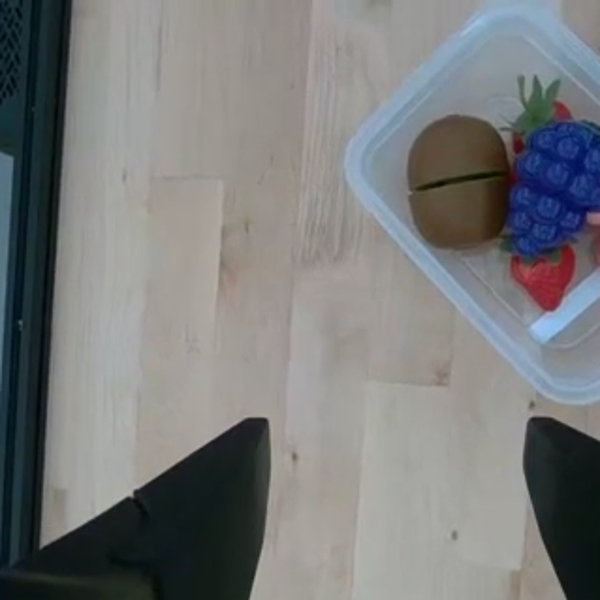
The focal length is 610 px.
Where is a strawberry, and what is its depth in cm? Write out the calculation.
Pixel: (544, 273)
Edges: (523, 285), (574, 274)
Span in pixels = sqrt((574 - 523)**2 + (285 - 274)**2) = 52 px
True span ~ 2.6 cm
Distance from the camera = focal length * true span / span in pixels = 610 * 2.6 / 52 = 30.5 cm
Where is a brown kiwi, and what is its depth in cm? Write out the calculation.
Pixel: (457, 172)
Edges: (457, 115), (457, 247)
Span in pixels = 247 - 115 = 132 px
True span ~ 6.3 cm
Distance from the camera = focal length * true span / span in pixels = 610 * 6.3 / 132 = 29.1 cm
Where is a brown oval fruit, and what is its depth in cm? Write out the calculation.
Pixel: (457, 209)
Edges: (457, 183), (467, 246)
Span in pixels = sqrt((467 - 457)**2 + (246 - 183)**2) = 64 px
True span ~ 3.2 cm
Distance from the camera = focal length * true span / span in pixels = 610 * 3.2 / 64 = 30.5 cm
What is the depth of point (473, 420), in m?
0.34
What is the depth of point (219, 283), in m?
0.37
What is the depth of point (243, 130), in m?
0.36
